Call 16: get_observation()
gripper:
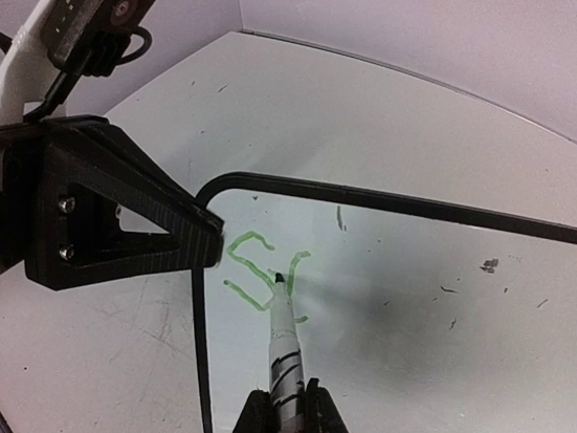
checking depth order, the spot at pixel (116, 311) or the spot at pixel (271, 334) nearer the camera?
The spot at pixel (271, 334), I think.
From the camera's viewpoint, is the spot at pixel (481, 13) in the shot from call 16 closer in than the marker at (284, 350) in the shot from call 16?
No.
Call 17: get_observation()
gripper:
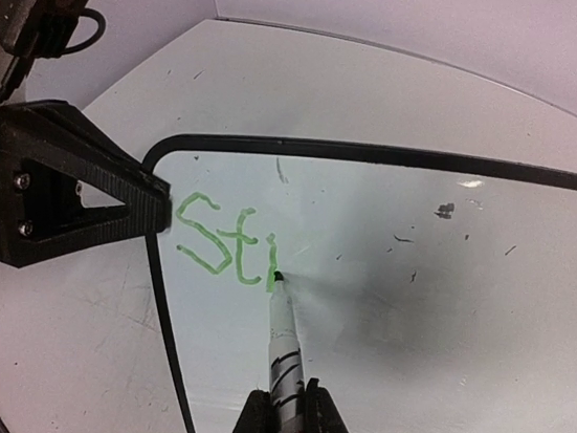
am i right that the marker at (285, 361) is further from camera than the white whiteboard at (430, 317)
No.
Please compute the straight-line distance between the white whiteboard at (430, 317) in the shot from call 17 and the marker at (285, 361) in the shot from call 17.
I get 6.8 centimeters.
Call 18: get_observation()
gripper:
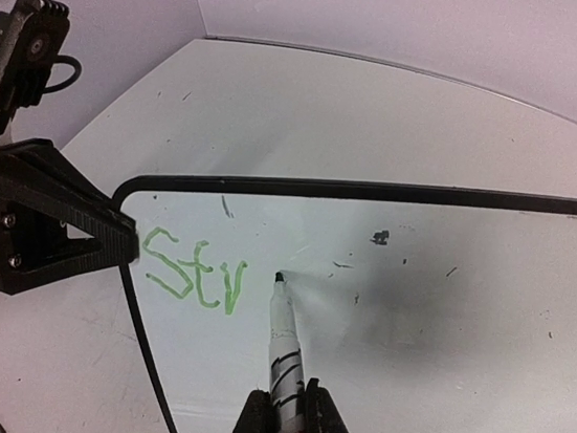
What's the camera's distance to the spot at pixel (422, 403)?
Depth: 15.6 centimeters.
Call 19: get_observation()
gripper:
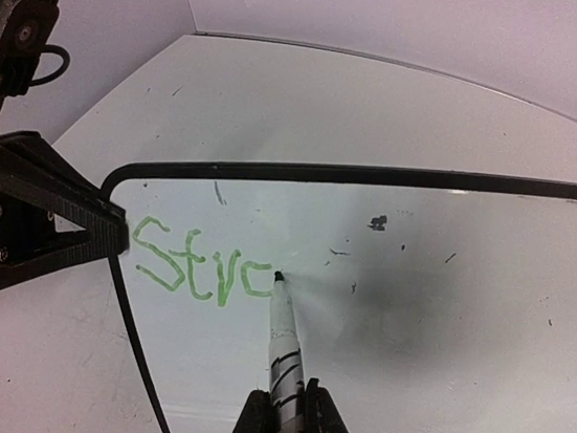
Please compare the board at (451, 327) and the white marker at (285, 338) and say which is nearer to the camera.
The white marker, I think.
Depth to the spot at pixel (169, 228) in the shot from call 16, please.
The spot at pixel (169, 228) in the shot from call 16 sits about 13.2 centimeters away.
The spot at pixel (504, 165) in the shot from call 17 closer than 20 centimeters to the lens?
Yes.
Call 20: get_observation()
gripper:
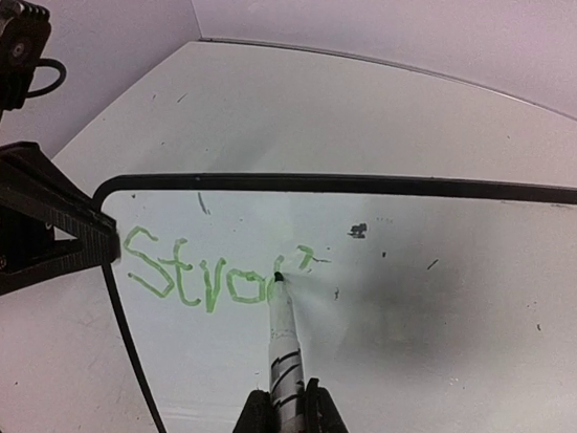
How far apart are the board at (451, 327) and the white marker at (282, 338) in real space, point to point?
I'd say 7.8 centimeters.
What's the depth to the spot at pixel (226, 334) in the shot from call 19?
The camera is 15.4 centimeters from the spot at pixel (226, 334) in the shot from call 19.
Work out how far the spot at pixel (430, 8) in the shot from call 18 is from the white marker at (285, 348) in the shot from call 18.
roughly 55.2 centimeters
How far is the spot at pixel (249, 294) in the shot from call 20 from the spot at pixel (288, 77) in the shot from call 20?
Around 47.3 centimeters, point to point.
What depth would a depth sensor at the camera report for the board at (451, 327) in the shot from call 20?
That's 13.6 centimeters.
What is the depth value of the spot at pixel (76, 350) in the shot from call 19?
Roughly 29.5 centimeters from the viewpoint.
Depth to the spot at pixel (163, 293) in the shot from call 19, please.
It's roughly 15.1 centimeters from the lens.
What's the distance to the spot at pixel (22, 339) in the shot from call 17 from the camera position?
29.3 centimeters or so.
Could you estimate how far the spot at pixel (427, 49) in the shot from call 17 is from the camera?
It's roughly 53.1 centimeters from the lens.
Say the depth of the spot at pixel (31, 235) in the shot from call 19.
Close to 15.0 centimeters.
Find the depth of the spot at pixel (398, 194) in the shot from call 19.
12.2 centimeters.
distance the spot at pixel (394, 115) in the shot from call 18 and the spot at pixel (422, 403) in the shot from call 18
I'd say 38.2 centimeters.
